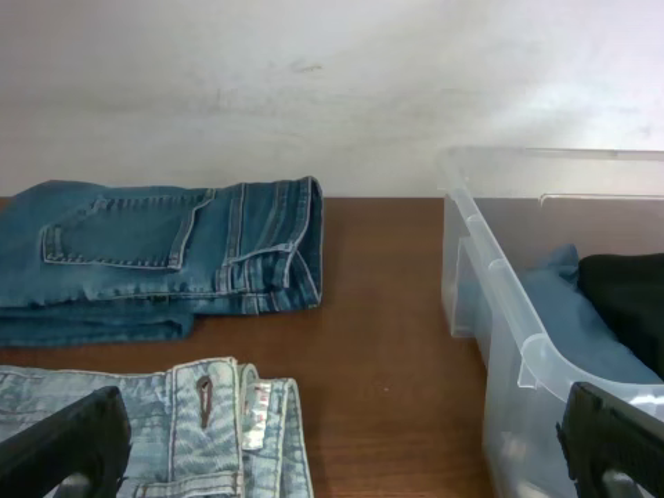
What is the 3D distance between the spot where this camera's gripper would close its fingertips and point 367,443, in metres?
0.21

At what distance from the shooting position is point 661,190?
1.235 ft

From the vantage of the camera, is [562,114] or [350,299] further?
[562,114]

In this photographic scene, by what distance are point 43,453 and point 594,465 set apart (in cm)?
9.6

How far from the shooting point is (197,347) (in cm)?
36.4

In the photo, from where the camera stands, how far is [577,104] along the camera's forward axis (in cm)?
56.4

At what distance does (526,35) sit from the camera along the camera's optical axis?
0.53 metres

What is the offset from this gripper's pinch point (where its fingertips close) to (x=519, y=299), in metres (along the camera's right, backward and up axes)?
(0.075, -0.087, 0.013)

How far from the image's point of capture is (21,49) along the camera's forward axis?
555 mm

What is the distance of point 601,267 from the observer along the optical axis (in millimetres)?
343

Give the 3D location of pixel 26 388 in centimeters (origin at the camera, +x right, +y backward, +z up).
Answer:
(-18.9, -28.5, -8.6)

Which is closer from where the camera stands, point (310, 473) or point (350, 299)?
point (310, 473)

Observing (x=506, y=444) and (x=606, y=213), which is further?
(x=606, y=213)

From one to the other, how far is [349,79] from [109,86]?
300 mm

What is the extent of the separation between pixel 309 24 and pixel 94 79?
27.7 cm

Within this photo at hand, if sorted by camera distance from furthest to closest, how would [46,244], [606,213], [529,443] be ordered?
1. [46,244]
2. [606,213]
3. [529,443]

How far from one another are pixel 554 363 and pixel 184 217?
385 mm

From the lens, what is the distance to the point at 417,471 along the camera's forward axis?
0.27m

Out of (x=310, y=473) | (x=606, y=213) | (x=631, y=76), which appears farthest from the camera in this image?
(x=631, y=76)

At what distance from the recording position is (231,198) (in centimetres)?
47.8

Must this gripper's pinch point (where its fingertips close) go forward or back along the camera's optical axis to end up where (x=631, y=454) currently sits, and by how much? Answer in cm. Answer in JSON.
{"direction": "back", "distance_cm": 2.4}

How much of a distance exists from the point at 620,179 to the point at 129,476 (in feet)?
1.38

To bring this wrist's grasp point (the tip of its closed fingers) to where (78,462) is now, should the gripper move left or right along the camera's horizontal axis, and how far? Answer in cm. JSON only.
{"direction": "left", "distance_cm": 4.8}

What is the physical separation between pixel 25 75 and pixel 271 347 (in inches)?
19.32

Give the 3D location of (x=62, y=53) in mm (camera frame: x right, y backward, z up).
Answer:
(-327, -556, 239)

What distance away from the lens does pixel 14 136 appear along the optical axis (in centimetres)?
60.5

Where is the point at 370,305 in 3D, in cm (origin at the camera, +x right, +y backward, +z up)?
(3.5, -41.2, -5.1)
